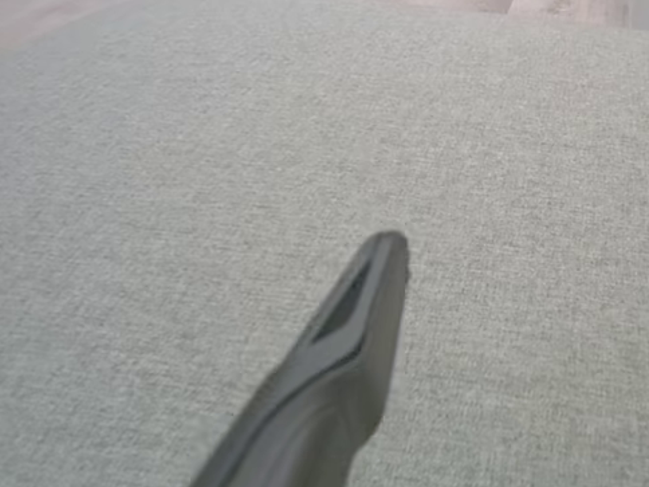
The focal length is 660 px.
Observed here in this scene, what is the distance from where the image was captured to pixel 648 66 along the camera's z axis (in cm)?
31.7

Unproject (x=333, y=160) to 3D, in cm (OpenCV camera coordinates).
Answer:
(0.4, -3.2, 26.6)

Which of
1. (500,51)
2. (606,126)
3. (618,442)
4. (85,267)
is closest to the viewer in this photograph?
(618,442)

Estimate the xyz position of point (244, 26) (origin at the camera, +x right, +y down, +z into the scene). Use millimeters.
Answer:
(-44, -125, 399)

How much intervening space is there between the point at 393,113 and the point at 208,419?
0.16m

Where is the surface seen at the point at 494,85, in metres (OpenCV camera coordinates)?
(0.079, -0.077, 0.307)

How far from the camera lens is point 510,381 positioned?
0.581ft

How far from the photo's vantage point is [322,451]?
3.03 inches

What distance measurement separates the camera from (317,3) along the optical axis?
1.427 feet

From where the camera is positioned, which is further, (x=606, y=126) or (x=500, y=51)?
(x=500, y=51)

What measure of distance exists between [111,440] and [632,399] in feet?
0.43

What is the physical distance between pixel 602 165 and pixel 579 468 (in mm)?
131

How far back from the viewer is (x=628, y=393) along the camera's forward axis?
0.547 ft

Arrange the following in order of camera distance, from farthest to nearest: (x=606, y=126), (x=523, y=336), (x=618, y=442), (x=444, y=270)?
(x=606, y=126) → (x=444, y=270) → (x=523, y=336) → (x=618, y=442)

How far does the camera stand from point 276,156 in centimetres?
27.2

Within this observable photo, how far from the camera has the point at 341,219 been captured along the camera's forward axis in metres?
0.24

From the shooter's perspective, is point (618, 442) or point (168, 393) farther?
point (168, 393)

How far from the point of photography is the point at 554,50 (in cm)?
34.3

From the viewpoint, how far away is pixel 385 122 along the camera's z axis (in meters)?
0.28

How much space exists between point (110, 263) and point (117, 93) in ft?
0.41

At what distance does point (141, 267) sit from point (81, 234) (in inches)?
1.20
